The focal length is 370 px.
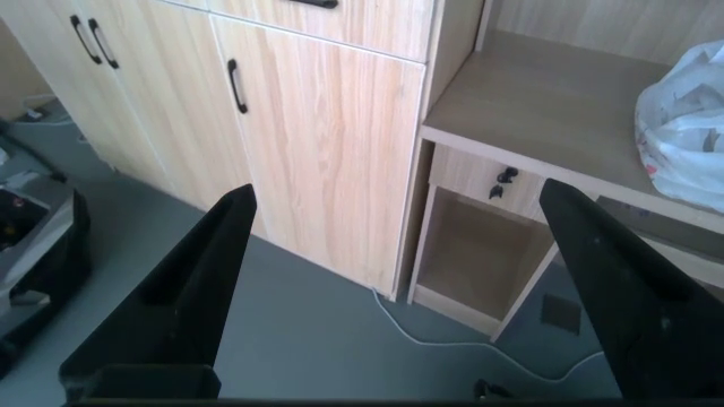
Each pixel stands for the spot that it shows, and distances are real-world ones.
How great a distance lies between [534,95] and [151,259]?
3.687ft

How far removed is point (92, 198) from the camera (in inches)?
50.09

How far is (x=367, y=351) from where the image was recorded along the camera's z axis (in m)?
0.996

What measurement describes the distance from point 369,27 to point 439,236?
2.191 feet

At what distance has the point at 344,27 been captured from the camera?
56.6 centimetres

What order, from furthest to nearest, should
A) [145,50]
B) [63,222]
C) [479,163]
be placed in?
[63,222] → [145,50] → [479,163]

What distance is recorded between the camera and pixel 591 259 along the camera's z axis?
3.98 inches

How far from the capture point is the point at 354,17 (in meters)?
0.548

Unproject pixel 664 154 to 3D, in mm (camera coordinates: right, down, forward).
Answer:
(409, -79, 498)

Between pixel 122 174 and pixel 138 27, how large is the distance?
0.742 m

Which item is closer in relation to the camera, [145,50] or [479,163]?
[479,163]

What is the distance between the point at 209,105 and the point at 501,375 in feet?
3.191

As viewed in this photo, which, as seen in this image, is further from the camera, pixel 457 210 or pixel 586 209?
pixel 457 210

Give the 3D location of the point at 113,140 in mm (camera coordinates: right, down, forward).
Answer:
(-771, -225, 1152)

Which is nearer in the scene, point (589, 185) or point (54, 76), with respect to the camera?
point (589, 185)

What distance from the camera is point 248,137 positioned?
33.18 inches

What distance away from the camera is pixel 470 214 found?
1.142 m

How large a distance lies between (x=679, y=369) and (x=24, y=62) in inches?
80.40

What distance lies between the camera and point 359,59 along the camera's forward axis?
59.0 centimetres

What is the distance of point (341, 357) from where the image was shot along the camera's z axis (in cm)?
98.4

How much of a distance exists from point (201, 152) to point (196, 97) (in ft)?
0.576

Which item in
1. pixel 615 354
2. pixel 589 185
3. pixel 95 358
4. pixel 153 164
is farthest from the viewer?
pixel 153 164

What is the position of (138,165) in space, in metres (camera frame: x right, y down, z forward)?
(-0.716, -0.152, 1.192)
